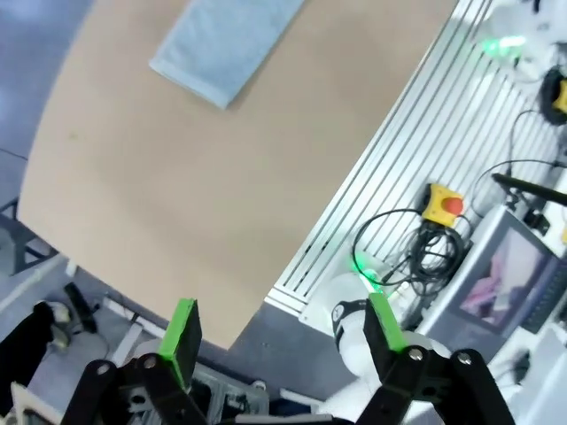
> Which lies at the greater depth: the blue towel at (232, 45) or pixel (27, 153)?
Pixel (27, 153)
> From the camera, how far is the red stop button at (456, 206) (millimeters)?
615 mm
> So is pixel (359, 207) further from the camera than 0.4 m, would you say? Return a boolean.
True
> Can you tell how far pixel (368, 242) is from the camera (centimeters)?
74.3 cm
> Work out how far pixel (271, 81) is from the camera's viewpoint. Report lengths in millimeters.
508 mm
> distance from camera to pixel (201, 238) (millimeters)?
591 mm
